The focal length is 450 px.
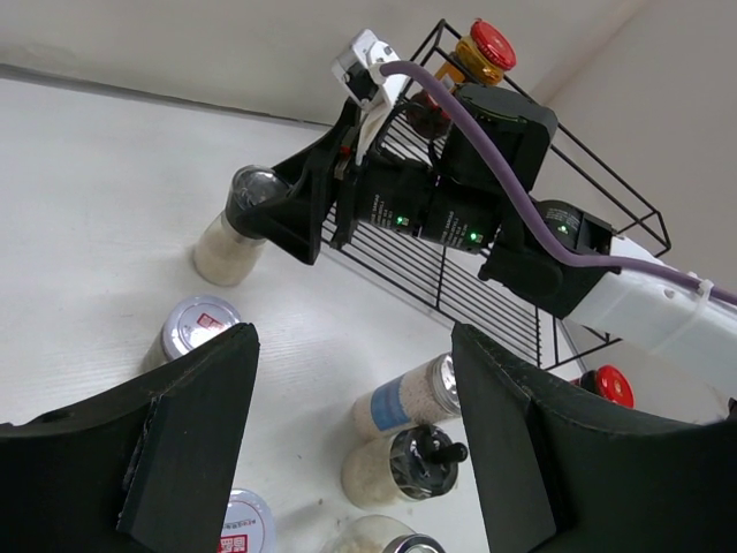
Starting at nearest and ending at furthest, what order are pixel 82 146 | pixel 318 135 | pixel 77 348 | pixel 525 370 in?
1. pixel 525 370
2. pixel 77 348
3. pixel 82 146
4. pixel 318 135

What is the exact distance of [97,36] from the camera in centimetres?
47.6

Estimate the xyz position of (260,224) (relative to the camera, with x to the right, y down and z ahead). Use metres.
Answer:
(-0.092, -0.049, 0.374)

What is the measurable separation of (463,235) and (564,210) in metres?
0.079

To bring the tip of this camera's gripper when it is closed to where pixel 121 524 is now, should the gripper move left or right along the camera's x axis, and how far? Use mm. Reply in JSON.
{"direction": "left", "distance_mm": 33}

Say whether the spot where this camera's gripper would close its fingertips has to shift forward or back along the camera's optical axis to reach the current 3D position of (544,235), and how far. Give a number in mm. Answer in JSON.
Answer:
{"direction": "forward", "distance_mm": 126}

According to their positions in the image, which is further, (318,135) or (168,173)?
(318,135)

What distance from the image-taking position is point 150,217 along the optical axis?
1.526 feet

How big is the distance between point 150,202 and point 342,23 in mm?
337

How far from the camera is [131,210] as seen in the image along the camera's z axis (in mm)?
457

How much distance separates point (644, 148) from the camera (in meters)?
0.781

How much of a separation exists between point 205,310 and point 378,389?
0.668ft

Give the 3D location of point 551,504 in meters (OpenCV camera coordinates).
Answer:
(0.028, 0.035, 0.070)

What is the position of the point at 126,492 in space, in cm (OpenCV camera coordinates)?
(-3.7, 3.2, 6.8)

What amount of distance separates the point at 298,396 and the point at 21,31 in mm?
459

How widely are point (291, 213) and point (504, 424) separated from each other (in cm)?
28.7

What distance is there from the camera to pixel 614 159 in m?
0.821

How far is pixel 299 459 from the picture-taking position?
0.438 meters

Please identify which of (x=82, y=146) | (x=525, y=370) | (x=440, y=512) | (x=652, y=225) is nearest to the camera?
(x=525, y=370)

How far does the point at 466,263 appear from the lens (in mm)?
750

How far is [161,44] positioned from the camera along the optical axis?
510 millimetres

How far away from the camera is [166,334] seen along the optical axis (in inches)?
12.97

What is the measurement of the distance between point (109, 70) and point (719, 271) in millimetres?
907

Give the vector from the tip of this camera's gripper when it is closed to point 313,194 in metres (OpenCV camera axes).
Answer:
(-0.034, -0.078, 0.164)

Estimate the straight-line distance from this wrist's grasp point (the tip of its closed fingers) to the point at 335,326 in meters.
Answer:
0.391

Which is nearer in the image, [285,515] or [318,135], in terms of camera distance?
[285,515]

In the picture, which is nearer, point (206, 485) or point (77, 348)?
point (206, 485)
